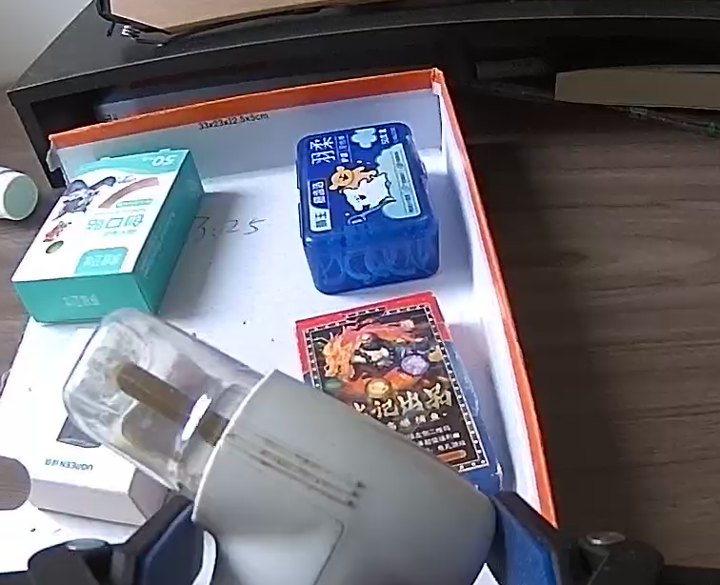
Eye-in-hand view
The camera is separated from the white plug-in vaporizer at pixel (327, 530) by 11 cm.
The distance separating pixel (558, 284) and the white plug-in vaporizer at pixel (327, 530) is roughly 22 cm.
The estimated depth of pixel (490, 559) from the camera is 12 cm.
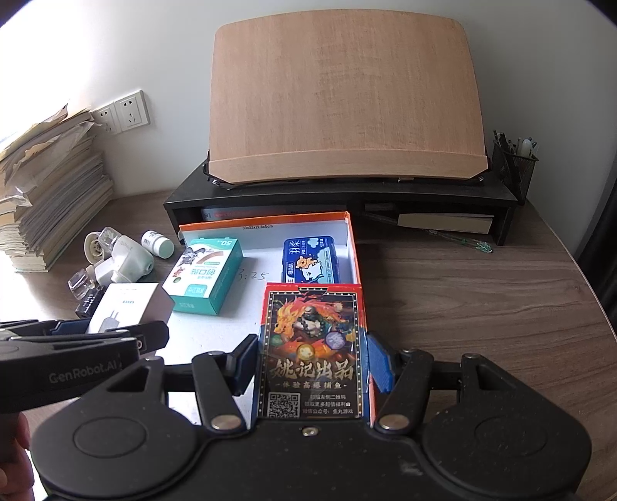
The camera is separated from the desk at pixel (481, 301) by 29 cm.
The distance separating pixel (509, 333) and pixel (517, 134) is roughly 42 cm.
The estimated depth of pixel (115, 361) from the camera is 10 cm.
